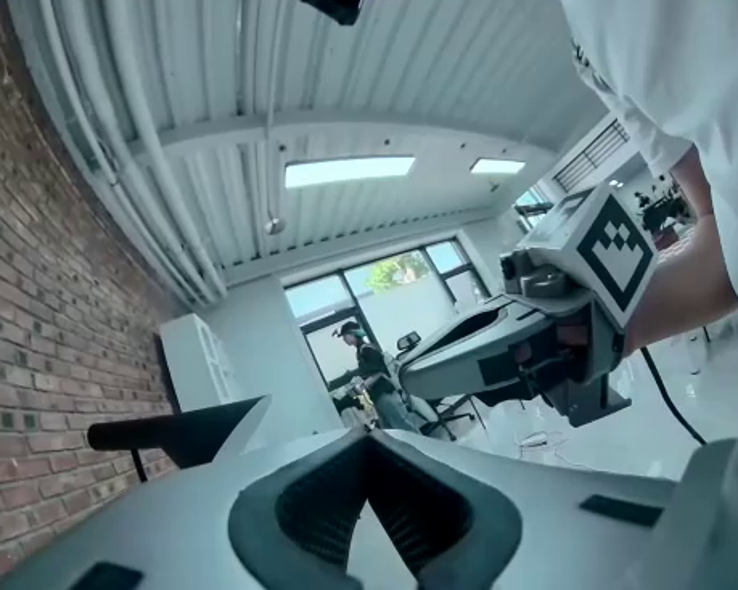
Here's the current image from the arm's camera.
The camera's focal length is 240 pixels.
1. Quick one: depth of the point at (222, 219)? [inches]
Maybe 83.9 inches.
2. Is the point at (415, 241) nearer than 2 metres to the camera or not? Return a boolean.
false
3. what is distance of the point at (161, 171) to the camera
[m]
It's about 1.039 metres away.
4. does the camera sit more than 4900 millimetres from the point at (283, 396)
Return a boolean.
false
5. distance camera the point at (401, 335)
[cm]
Roughly 354.0 centimetres from the viewpoint.
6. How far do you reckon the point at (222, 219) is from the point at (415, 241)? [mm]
About 2958 millimetres apart.
